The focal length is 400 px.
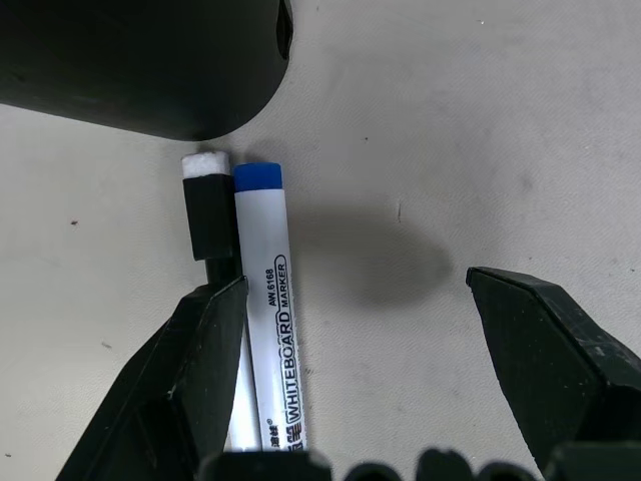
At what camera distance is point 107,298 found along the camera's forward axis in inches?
5.11

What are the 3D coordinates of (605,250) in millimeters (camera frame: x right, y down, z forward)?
(82, 2, 112)

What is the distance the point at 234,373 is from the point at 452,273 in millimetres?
68

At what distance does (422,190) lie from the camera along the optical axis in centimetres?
11.5

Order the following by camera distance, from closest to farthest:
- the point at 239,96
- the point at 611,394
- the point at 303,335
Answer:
the point at 611,394 → the point at 239,96 → the point at 303,335

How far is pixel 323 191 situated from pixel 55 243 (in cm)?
9.1

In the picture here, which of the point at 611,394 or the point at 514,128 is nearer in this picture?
the point at 611,394

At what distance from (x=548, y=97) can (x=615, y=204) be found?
3.6 centimetres

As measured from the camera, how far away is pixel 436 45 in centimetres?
11.1

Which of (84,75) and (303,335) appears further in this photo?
(303,335)

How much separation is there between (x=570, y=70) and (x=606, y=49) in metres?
0.01

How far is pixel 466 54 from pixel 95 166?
0.12m

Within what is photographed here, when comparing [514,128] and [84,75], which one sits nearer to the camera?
[84,75]

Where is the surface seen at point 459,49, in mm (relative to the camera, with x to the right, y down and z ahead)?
(39, -55, 110)

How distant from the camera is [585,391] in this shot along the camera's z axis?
0.06m

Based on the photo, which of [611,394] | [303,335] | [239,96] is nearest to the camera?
[611,394]

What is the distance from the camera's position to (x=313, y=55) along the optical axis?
0.12m

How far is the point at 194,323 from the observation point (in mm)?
72

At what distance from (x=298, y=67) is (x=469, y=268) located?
0.251 ft

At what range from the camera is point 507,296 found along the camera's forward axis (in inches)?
3.42

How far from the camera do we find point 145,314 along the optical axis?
0.423ft

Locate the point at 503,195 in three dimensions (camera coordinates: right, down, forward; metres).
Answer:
(0.052, -0.014, 0.113)

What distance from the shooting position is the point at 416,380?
123mm
